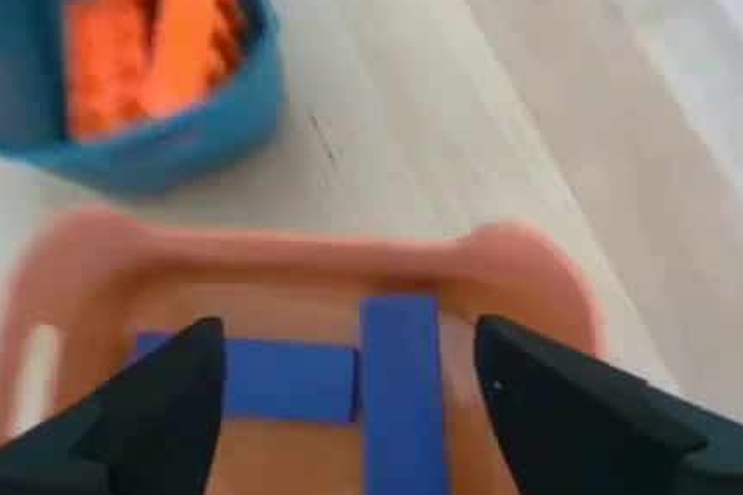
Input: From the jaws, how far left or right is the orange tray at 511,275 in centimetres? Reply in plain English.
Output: Compared with the fingertips, the orange tray at 511,275 sits off to the side by 4.8 centimetres to the right.
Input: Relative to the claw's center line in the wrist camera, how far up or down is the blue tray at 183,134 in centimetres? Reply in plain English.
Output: In the gripper frame, the vertical correction needed to align with the blue tray at 183,134 is 2.7 centimetres up.
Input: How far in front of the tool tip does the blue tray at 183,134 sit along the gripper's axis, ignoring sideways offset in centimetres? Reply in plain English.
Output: Along the gripper's pointing direction, the blue tray at 183,134 lies ahead of the fingertips by 6.9 centimetres.
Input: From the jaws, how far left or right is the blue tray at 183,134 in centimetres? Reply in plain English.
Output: Laterally, the blue tray at 183,134 lies away from the gripper tips by 4.6 centimetres to the left.
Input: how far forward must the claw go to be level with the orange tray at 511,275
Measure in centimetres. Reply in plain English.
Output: The approach depth from the fingertips to the orange tray at 511,275 is about 4.7 centimetres.
